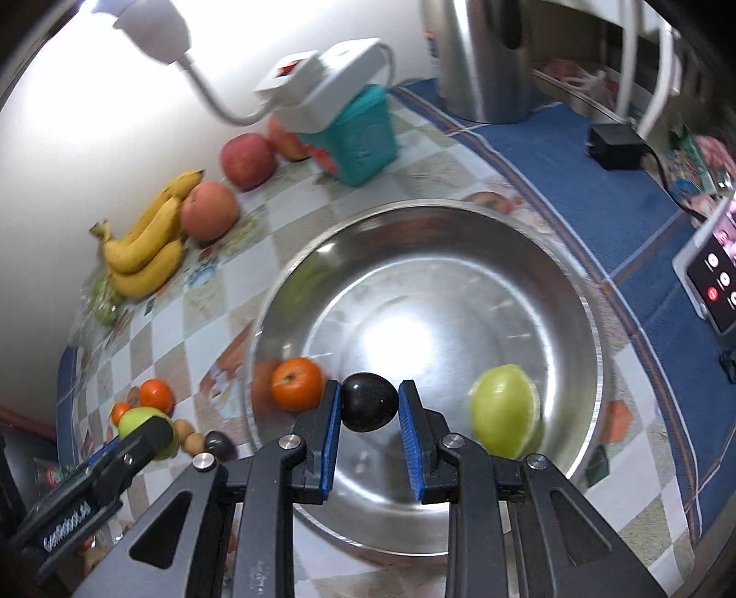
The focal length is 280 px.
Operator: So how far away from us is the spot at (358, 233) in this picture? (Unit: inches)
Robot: 8.1 in.
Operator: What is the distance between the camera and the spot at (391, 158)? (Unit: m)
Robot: 0.260 m.
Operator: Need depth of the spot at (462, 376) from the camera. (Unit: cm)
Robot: 17.3 cm.
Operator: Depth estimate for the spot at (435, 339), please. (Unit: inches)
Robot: 7.3 in.
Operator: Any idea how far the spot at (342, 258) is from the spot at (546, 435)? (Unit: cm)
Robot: 19.0 cm.
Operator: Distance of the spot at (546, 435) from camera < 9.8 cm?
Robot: No.
